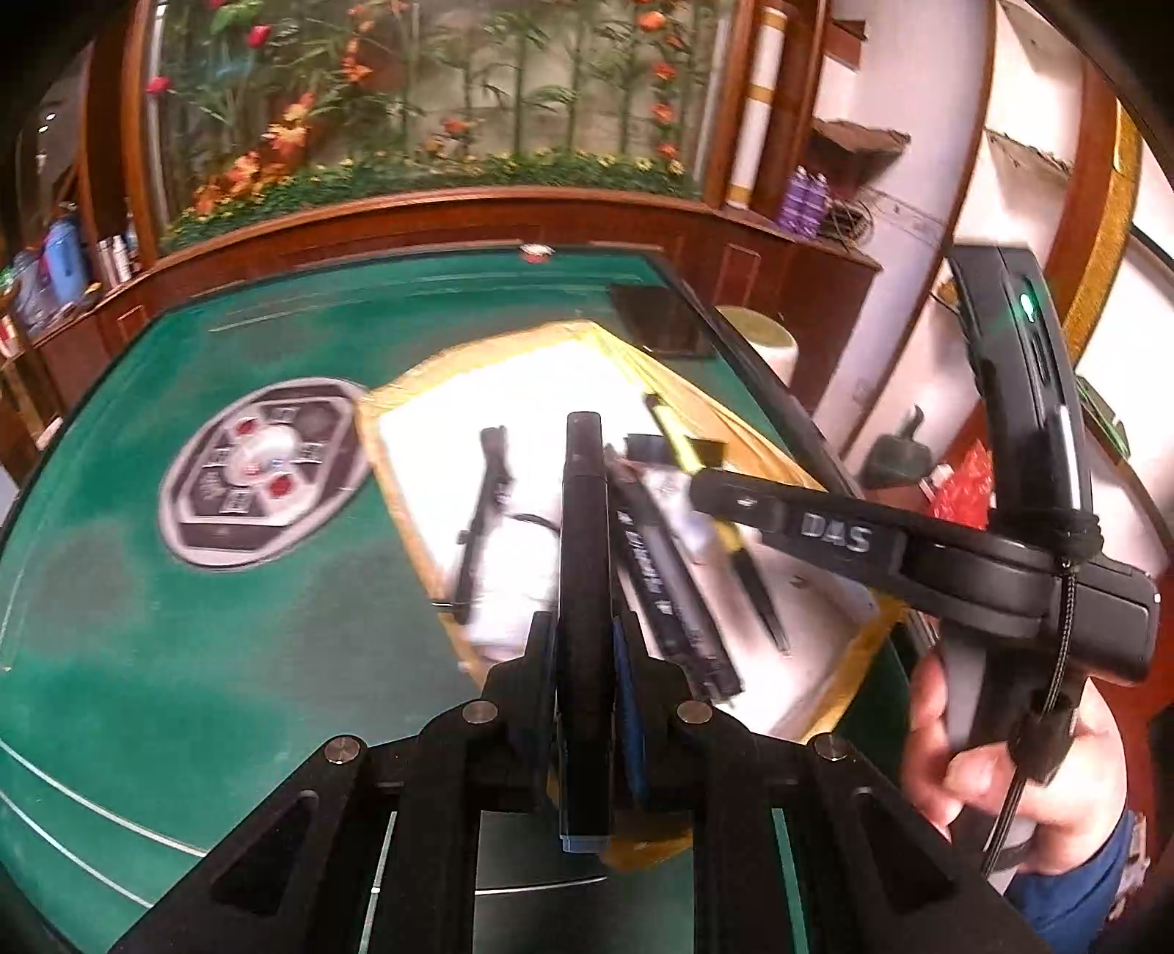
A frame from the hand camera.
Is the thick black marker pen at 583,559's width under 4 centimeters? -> yes
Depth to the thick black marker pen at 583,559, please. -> 129 millimeters or so.
